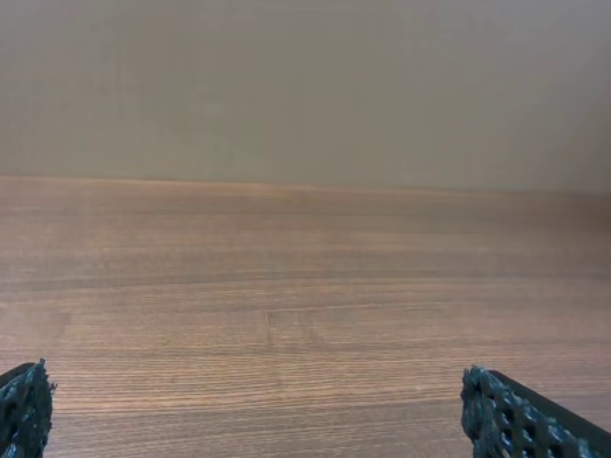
**Question:** Can you tell how far the plain wall near <237, 67> is from the camera?
**Answer:** 55.1 cm

**Question:** how far is the plain wall near <237, 67> from the point at <242, 64> in real life
**Answer:** 0.8 cm

**Question:** Tell me if the point at <248, 62> is nearer to the camera than 120 cm.
**Answer:** yes

**Question:** Quick check: how far is the point at <539, 82> from the point at <425, 337>?
**Answer:** 46.1 cm

**Question:** How far does the point at <242, 64> lie from the point of view of this shot?
**Answer:** 55.1 cm

**Question:** What distance separates the point at <413, 66> from the point at <572, 208>?
**Answer:** 33.7 cm

